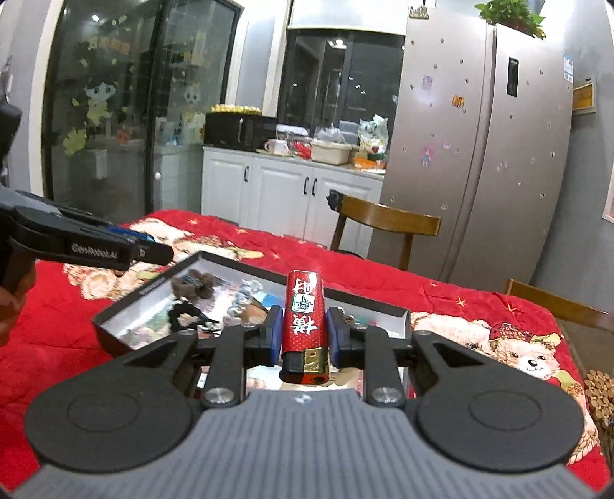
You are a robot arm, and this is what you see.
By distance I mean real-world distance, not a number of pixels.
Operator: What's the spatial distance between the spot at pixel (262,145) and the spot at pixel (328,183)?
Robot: 2.0 feet.
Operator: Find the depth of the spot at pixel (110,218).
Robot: 5.1 feet.
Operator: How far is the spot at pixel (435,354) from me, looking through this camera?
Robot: 0.2 feet.
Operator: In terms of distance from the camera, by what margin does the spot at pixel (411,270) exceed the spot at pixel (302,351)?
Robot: 4.1 feet.
